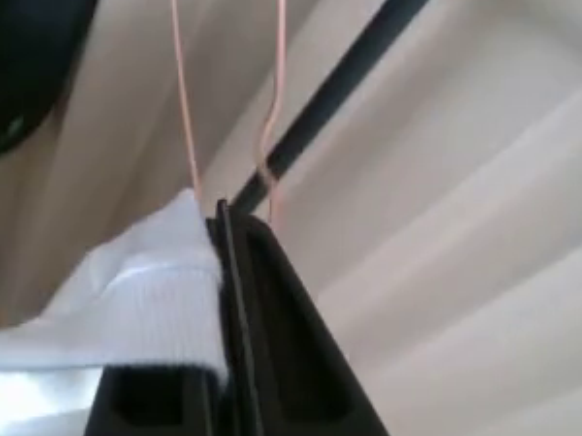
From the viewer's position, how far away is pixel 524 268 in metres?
0.824

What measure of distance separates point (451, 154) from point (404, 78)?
0.321 feet

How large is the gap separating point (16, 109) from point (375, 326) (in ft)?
1.946

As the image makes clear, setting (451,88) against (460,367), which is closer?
(451,88)

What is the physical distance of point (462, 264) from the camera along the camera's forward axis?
0.856m

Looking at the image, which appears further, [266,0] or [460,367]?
[460,367]

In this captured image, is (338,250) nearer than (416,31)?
No

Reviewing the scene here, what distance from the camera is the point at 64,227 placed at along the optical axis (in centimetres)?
103.0

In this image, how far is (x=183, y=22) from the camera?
0.759 metres

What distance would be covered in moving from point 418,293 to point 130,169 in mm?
455

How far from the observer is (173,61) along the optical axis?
80.5cm

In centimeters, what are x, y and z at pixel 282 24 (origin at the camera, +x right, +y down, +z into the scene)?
(-1.2, -19.8, 67.0)

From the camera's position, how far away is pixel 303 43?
688 millimetres

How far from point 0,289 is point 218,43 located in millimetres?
765

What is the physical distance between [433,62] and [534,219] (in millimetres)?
217

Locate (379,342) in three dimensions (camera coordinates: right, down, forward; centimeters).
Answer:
(12.9, 19.1, 100.6)

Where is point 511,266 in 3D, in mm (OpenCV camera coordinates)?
(258, 60, 829)

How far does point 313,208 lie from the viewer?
893mm

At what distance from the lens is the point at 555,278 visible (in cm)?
81.7

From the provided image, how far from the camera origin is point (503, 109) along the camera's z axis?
69.9 cm

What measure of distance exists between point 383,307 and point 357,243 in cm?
12.2
